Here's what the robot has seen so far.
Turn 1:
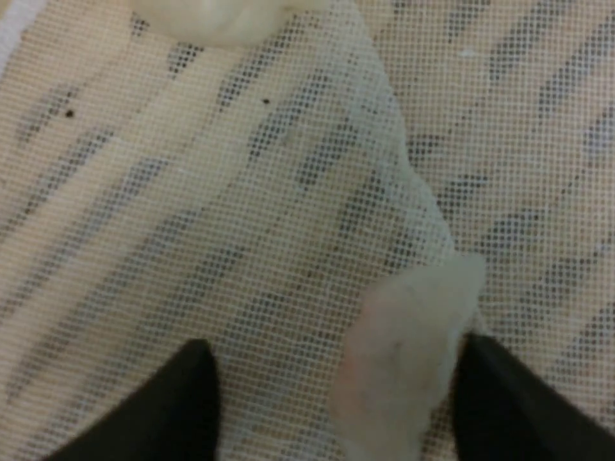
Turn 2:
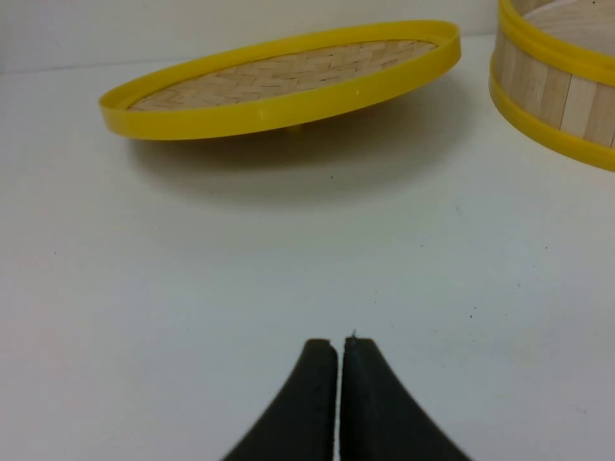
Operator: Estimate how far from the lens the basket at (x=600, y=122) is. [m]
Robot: 0.336 m
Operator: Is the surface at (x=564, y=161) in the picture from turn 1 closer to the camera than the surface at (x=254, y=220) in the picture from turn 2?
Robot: yep
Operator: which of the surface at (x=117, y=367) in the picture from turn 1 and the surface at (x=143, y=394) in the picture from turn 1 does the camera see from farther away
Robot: the surface at (x=117, y=367) in the picture from turn 1
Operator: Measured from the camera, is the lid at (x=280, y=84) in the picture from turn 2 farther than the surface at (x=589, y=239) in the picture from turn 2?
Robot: yep
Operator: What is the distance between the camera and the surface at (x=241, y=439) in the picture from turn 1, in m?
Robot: 0.117 m
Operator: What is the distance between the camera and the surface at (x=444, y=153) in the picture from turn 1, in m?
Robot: 0.122 m
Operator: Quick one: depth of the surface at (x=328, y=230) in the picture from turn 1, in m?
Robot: 0.122 m
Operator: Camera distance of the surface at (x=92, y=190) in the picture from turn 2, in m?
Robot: 0.359 m
